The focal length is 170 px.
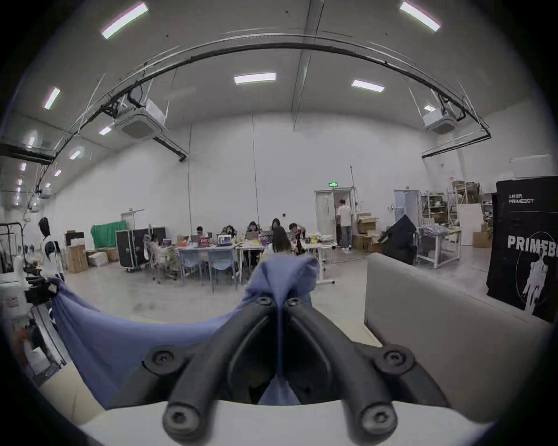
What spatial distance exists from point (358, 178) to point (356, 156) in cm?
91.1

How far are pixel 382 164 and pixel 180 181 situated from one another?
27.804 ft

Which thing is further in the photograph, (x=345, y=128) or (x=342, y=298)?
(x=345, y=128)

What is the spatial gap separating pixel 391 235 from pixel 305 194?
3426mm

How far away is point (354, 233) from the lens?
20.166 ft

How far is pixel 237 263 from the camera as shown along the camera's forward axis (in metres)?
3.521

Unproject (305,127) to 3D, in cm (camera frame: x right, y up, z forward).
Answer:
(105.8, 385.4, 586.1)

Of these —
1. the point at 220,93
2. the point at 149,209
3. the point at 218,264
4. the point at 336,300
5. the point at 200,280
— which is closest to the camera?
the point at 336,300

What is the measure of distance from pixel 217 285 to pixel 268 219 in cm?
323.0

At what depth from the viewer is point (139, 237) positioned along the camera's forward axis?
409.9cm

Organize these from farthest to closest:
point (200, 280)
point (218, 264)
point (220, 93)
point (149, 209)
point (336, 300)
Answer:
1. point (149, 209)
2. point (220, 93)
3. point (200, 280)
4. point (218, 264)
5. point (336, 300)

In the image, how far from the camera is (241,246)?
11.085 ft

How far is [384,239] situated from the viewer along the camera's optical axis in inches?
138.35

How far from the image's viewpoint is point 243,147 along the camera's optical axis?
19.038 ft

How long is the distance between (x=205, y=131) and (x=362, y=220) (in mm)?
7051

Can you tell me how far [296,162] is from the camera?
590.7 cm

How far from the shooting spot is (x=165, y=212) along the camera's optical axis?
576.8 cm

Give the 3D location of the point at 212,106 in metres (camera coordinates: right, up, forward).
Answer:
(-2.444, 4.332, 4.807)

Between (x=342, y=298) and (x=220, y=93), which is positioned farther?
(x=220, y=93)

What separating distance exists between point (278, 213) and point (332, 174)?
8.402ft

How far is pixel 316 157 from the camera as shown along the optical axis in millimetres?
5931

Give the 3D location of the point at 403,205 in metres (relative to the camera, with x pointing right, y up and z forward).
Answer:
(5.747, 0.828, 6.218)

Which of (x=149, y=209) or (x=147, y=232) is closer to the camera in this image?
(x=147, y=232)
